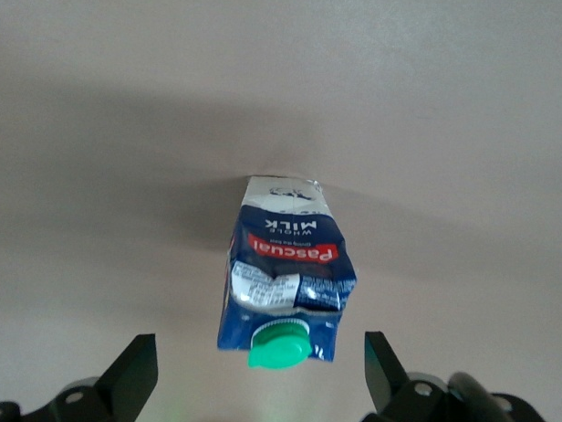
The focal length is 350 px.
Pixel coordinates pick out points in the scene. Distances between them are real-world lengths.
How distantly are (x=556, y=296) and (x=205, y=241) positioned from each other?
415 millimetres

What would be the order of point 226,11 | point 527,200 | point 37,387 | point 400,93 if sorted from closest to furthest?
point 226,11 < point 400,93 < point 527,200 < point 37,387

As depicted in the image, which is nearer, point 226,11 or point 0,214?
point 226,11

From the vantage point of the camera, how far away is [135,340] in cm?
14.2

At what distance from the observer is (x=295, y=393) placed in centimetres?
48.1

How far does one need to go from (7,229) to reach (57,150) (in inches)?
4.74

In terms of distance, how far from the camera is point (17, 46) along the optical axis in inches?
12.92

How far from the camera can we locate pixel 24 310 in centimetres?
44.1

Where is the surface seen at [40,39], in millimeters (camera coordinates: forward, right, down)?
(326, -223, -159)

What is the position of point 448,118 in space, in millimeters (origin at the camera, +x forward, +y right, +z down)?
(340, 163, -90)

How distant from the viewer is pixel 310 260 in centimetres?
20.0

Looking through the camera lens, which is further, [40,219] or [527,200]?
[40,219]

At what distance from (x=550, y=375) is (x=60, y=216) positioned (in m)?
0.637

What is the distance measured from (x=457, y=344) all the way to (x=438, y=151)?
25.4 centimetres

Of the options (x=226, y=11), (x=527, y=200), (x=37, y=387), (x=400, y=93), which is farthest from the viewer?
(x=37, y=387)

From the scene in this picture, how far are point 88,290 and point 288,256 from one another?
33.3 centimetres

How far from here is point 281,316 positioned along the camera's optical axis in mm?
185

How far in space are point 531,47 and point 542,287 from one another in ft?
0.873

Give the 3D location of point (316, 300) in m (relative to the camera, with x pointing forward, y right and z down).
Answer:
(0.184, 0.018, 0.047)

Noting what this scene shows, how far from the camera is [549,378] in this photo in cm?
45.7

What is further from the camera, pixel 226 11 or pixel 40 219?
pixel 40 219

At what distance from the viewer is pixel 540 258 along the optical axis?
1.290 feet

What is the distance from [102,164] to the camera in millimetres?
368
